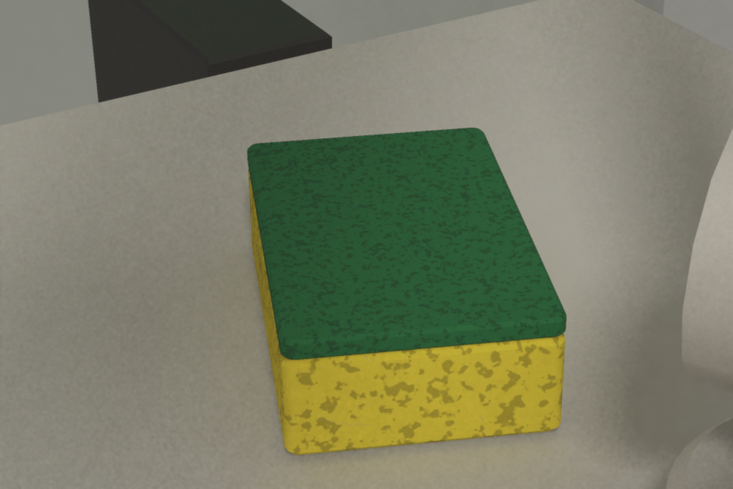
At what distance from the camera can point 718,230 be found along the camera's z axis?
1.070 ft

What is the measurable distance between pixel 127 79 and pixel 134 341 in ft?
4.116

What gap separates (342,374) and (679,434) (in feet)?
0.306

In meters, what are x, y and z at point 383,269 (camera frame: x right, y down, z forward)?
(0.005, 0.007, 0.453)

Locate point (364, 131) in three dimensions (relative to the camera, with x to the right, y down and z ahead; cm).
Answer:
(-0.1, -4.1, 60.9)

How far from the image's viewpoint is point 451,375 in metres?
0.434

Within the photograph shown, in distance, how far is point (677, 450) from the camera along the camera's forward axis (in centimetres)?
44.2

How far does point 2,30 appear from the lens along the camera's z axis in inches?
101.81

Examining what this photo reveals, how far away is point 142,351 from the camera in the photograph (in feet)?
1.595

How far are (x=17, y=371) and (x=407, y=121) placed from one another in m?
0.196

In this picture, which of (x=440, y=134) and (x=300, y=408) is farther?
(x=440, y=134)

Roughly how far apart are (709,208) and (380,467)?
14.2cm

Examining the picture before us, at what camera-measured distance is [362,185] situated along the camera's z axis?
0.495 metres

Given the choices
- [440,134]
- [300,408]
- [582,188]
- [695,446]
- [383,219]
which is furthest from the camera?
[582,188]

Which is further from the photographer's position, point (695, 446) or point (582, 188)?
point (582, 188)

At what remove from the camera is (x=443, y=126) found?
24.09 inches

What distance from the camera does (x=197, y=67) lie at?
60.43 inches

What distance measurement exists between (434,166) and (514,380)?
9.1cm

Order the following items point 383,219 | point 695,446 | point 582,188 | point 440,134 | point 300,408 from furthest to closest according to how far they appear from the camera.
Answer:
point 582,188, point 440,134, point 383,219, point 300,408, point 695,446

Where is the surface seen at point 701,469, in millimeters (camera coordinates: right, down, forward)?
(75, 51, 378)

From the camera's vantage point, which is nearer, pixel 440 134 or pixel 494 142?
pixel 440 134

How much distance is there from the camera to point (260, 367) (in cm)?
47.8

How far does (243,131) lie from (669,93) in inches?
6.33
